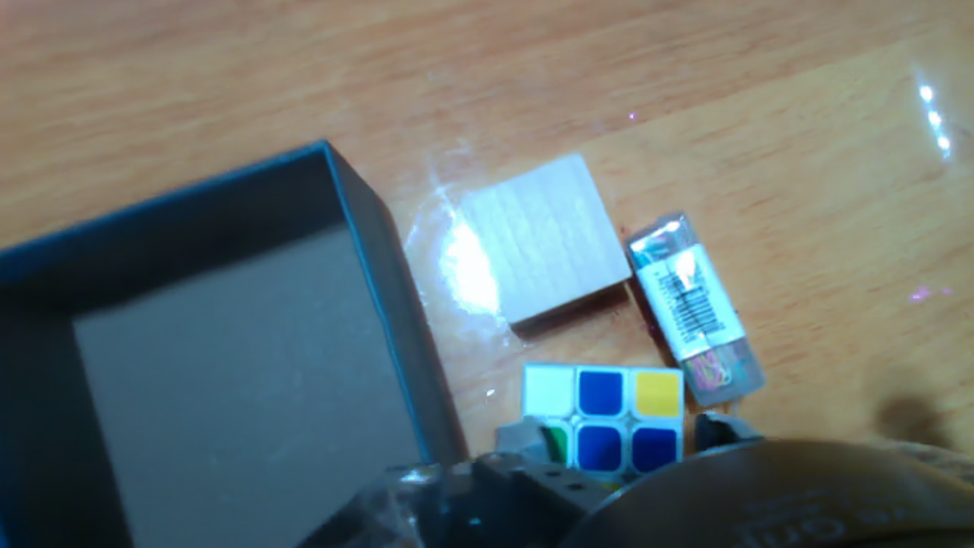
the small barcode tag at (694, 312) depth (from camera) - 24.1 centimetres
the small barcode tag at (694, 312) length estimate - 3.4 centimetres
the block at (536, 218) grip opening - 4.5 centimetres
the small barcode tag at (694, 312) width (real) - 2.4 centimetres
